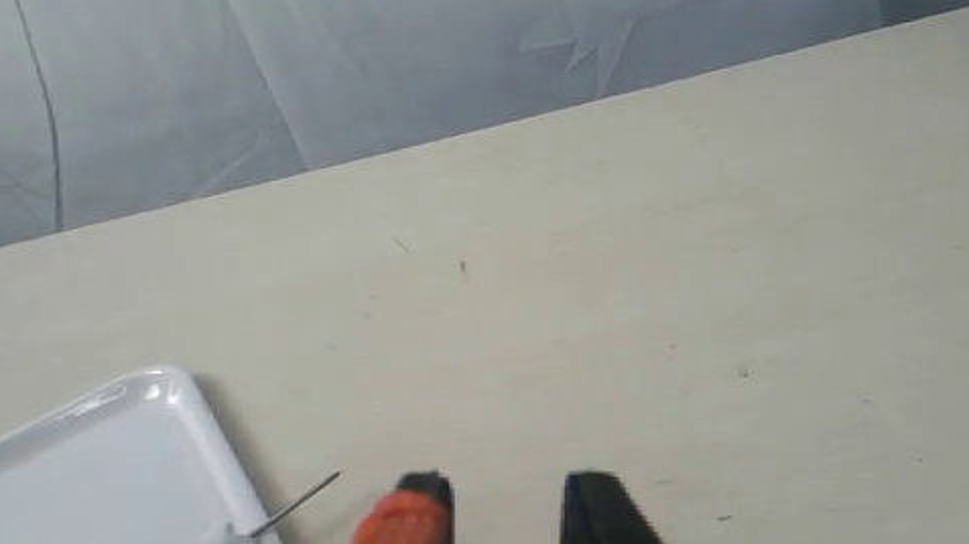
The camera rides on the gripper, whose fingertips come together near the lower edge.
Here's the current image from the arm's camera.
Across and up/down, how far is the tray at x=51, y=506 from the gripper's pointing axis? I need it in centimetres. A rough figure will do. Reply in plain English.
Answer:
In the gripper frame, pointing the fingers straight at the tray at x=51, y=506 calls for a shift of 20 centimetres to the left and 18 centimetres down.
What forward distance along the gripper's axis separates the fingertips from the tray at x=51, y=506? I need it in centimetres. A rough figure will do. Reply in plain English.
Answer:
Approximately 29 centimetres.
